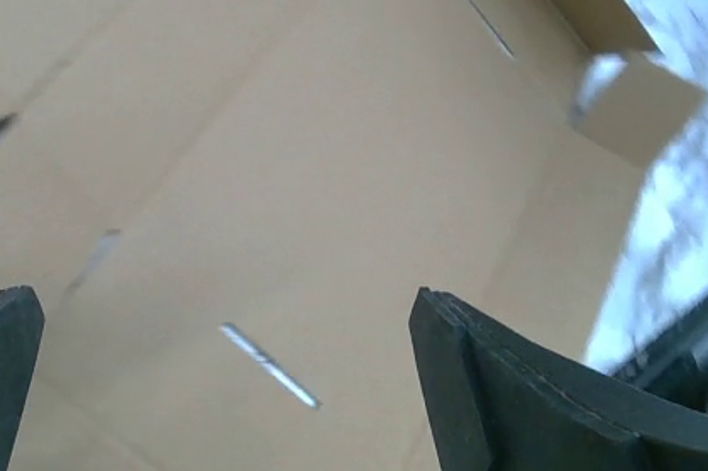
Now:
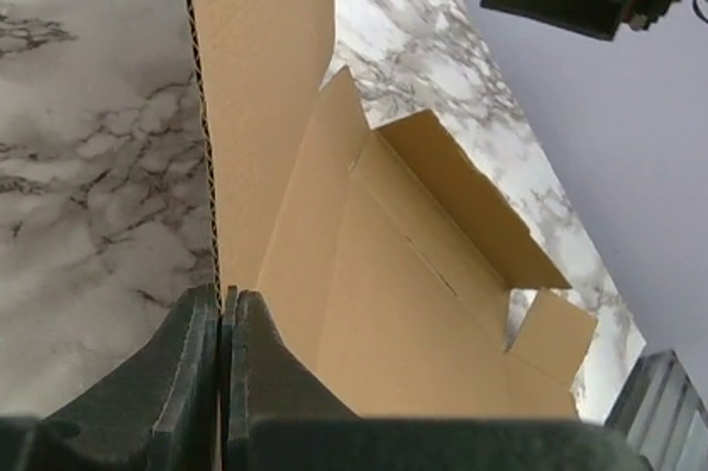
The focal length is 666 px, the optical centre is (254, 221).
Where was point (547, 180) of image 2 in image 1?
out of view
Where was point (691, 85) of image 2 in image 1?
out of view
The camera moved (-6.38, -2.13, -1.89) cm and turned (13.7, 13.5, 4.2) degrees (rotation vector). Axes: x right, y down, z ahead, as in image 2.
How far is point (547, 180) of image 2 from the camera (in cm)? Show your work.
In image 1: out of view, so can't triangulate
Depth ≈ 70.0 cm
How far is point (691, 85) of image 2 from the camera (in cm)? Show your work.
In image 1: out of view, so can't triangulate
Depth ≈ 65.9 cm
